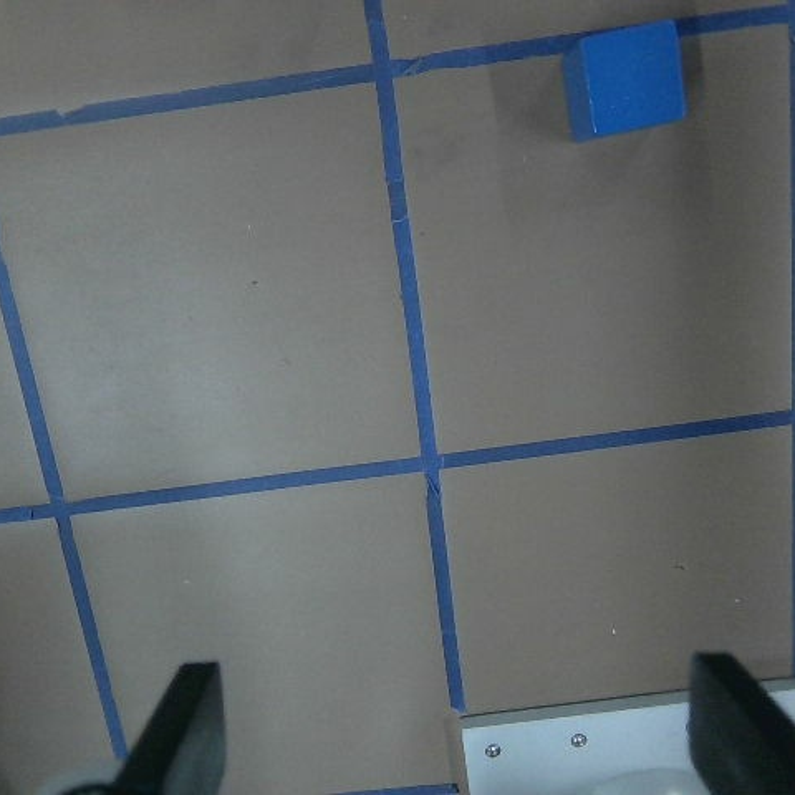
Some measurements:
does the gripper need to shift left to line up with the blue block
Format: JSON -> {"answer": false}
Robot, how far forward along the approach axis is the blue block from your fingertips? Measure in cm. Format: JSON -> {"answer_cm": 26.1}
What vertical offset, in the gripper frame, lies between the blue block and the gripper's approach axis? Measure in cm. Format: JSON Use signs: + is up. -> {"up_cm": 19.3}
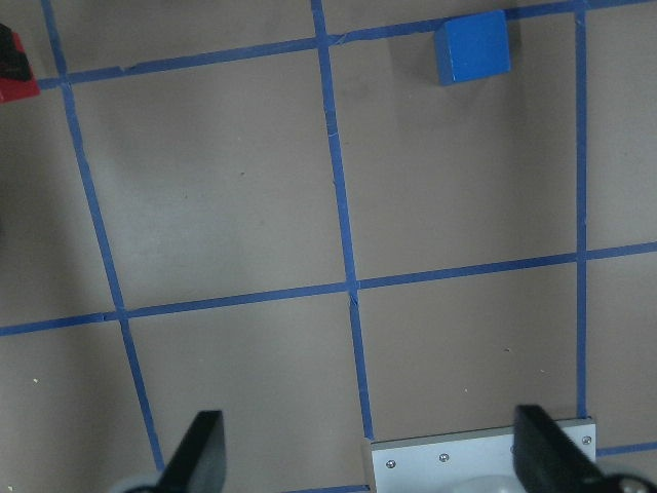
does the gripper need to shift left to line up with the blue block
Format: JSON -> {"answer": false}
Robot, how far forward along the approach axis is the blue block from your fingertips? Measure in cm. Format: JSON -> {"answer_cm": 25.9}
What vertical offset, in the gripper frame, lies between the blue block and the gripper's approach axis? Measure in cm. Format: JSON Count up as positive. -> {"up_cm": 20.0}
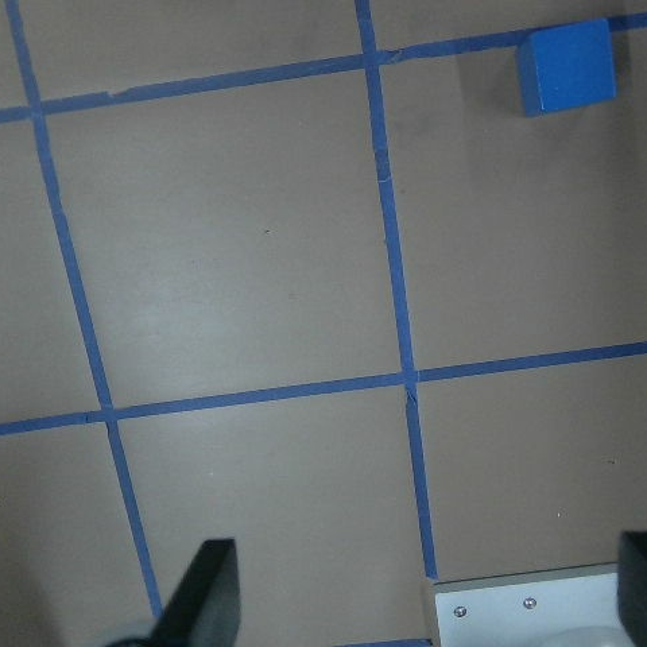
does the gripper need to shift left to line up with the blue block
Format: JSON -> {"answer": false}
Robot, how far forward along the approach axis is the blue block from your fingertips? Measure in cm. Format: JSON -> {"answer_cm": 26.3}
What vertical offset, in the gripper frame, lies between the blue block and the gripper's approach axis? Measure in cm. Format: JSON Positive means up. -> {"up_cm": 19.7}
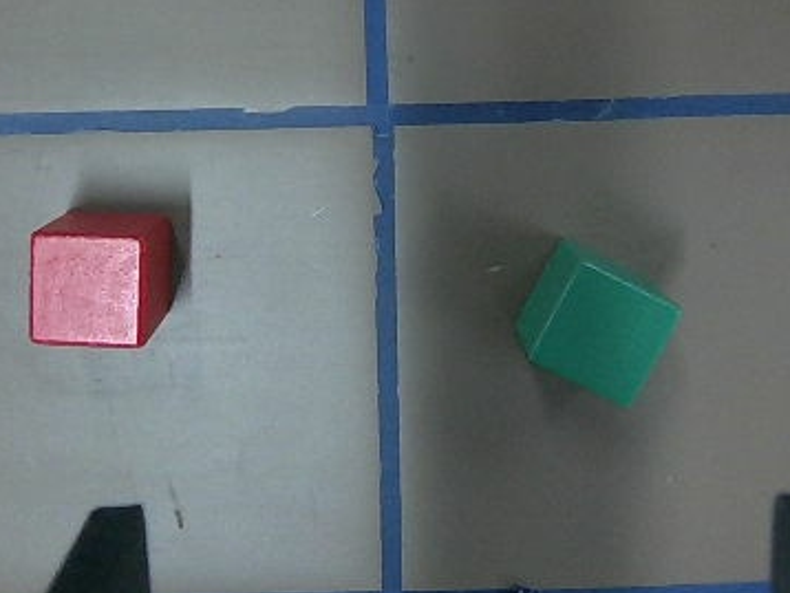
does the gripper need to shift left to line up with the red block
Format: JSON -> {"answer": true}
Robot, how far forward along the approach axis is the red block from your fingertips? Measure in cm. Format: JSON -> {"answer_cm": 26.7}
